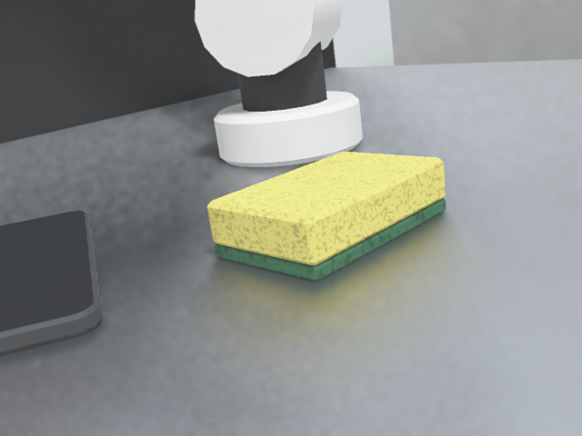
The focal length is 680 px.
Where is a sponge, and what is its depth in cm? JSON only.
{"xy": [326, 212], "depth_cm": 26.3}
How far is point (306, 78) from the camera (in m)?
0.47
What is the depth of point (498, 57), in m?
4.03
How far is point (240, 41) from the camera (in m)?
0.45
